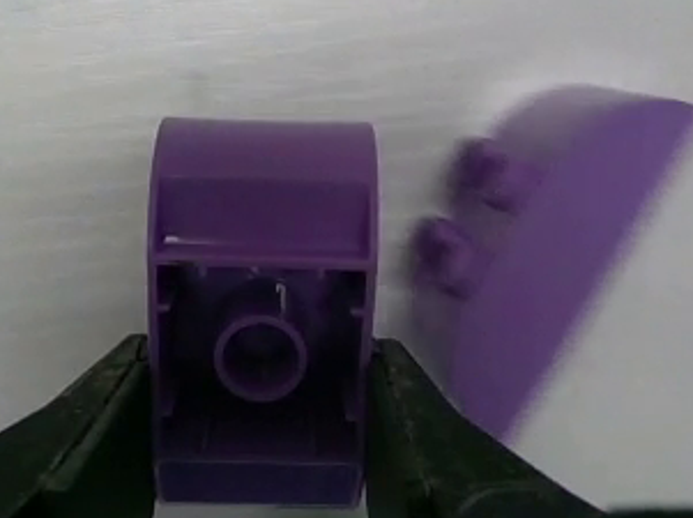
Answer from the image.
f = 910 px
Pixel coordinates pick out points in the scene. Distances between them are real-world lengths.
Measured point to point, the spot at pixel <689, 173> and the spot at pixel <116, 330> are 4.5 inches apart.
The spot at pixel <689, 173> is farther from the camera than the spot at pixel <482, 275> by 1.3 inches.
Looking through the camera, the spot at pixel <410, 249> is about 6.8 inches away.
Of the spot at pixel <116, 330> and the spot at pixel <321, 357>, the more remote from the camera is the spot at pixel <116, 330>.
The spot at pixel <364, 436> appears at a camera distance of 5.4 inches.
In the real scene, the spot at pixel <620, 109> and the spot at pixel <410, 249> are separated by 1.9 inches, point to point.
The spot at pixel <620, 109> lies at roughly 5.6 inches from the camera.
